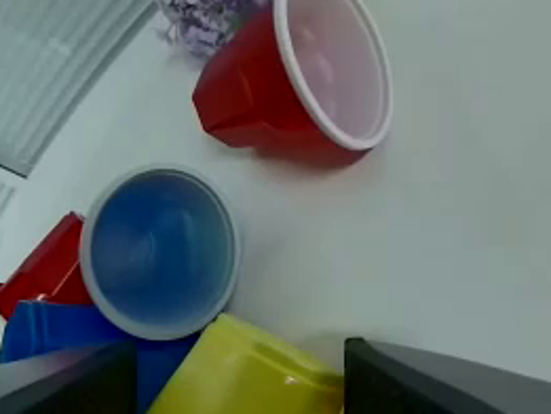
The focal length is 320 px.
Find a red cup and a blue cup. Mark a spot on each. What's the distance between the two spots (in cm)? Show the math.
Red cup: at (300, 85), depth ≈ 9.6 cm
Blue cup: at (159, 250), depth ≈ 15.0 cm
Difference across the image ≈ 8.7 cm
Depth difference = 15.0 − 9.6 = 5.4 cm
Distance = √(difference across the image² + depth difference²) = √(8.7² + 5.4²) = 10.2 cm
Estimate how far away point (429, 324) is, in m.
0.094
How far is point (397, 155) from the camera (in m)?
0.127
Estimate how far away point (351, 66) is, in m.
0.147
